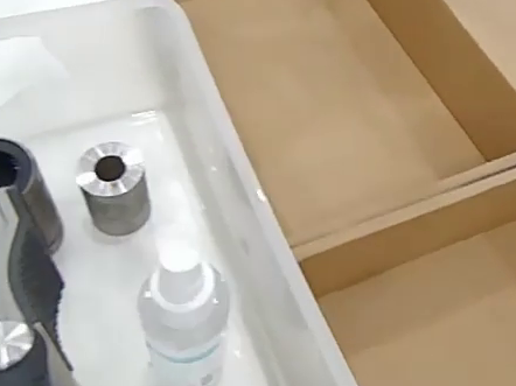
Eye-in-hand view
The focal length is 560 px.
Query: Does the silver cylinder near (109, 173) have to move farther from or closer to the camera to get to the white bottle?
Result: closer
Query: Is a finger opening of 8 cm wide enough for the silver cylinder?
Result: yes
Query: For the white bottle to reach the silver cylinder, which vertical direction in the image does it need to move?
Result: up
